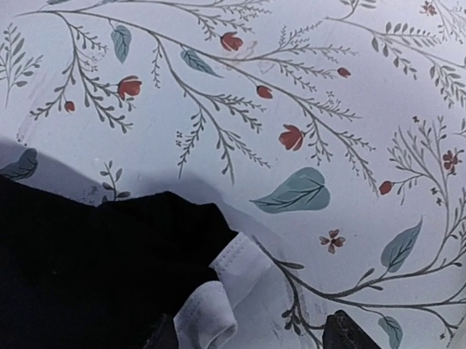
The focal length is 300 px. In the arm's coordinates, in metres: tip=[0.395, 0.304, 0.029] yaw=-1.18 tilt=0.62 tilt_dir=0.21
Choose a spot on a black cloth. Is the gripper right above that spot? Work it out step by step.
Black cloth: at (72, 278)
Spot straight below the gripper: (243, 309)
Error right in the image ~ -0.071 m
Error up in the image ~ 0.013 m
Image right, in the arm's axes = (cos(yaw), sin(yaw)) = (cos(-1.18), sin(-1.18)) = (0.381, -0.925)
Image up, in the arm's axes = (-sin(yaw), cos(yaw)) = (0.925, 0.381)
Move = error right * image right + error up * image up = -0.071 * (0.381, -0.925) + 0.013 * (0.925, 0.381) = (-0.015, 0.071) m
New position = tip + move = (0.395, 0.304) + (-0.015, 0.071) = (0.380, 0.375) m
Length of the move = sqrt((-0.015)**2 + 0.071**2) = 0.073 m
Lined up (within 0.02 m)? 0.073 >= 0.02, so no
